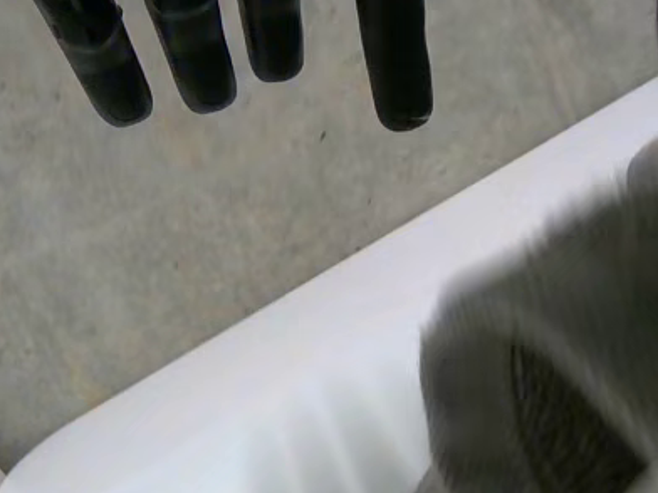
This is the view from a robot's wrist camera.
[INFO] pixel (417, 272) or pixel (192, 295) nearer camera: pixel (417, 272)
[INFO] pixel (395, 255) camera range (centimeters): 51.2
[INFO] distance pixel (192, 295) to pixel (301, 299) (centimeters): 9.1
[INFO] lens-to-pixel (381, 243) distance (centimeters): 55.2
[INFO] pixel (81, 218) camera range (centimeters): 52.2
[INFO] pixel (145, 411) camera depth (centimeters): 48.1
